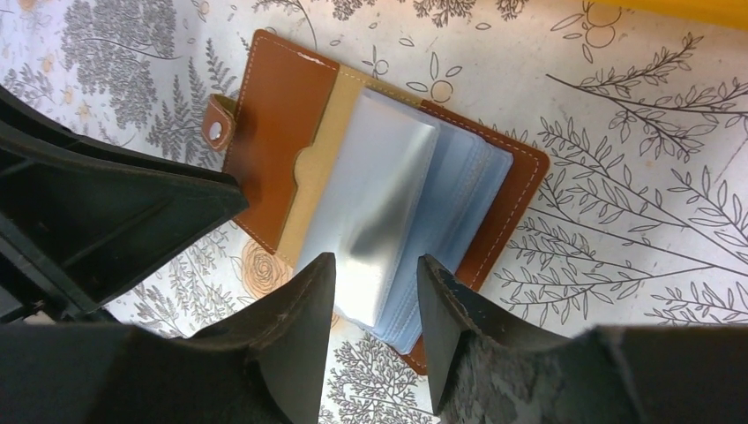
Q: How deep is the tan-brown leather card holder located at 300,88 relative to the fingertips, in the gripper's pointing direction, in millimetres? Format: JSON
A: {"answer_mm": 86}
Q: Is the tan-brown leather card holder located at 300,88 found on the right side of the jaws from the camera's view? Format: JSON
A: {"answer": false}
